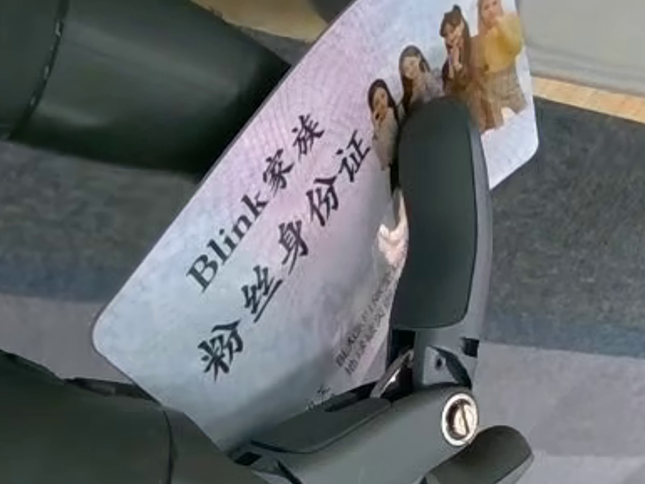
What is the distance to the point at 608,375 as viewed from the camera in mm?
1513

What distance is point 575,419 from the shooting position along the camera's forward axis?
1.64 meters

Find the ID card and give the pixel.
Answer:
[314, 231]

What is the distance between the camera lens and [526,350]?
145.2cm

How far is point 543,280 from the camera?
1.30m

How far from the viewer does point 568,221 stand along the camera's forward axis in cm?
119.2

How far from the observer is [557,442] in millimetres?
1718

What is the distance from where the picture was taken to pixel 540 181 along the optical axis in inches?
44.58
